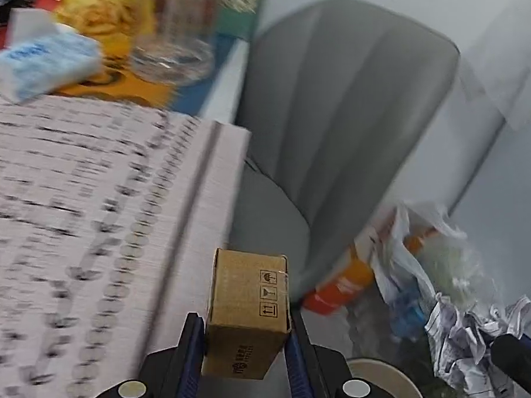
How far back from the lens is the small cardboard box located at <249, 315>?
It's 11.1 cm away.
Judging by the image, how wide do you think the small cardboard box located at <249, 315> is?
I'd say 2.5 cm.
